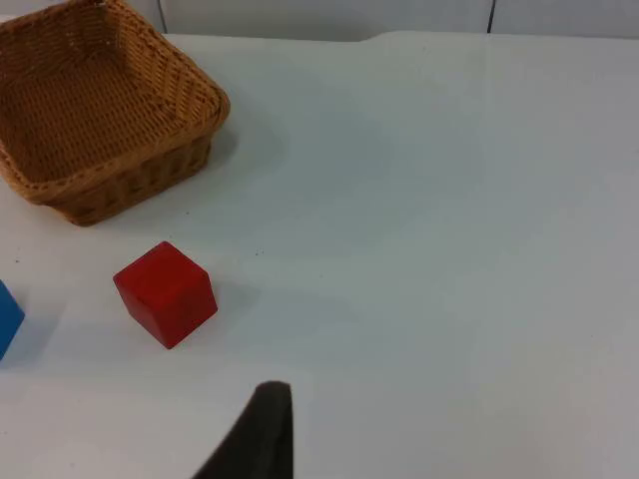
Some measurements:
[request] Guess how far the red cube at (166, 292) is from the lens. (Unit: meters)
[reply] Approximately 0.427 m
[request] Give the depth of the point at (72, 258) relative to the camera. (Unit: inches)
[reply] Approximately 20.4 in
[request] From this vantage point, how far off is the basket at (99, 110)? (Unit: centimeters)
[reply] Approximately 63.2 cm
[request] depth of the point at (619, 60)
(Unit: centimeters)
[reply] Approximately 67.3 cm
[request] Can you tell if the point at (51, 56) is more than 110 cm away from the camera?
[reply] Nope
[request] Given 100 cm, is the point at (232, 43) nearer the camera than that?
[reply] Yep
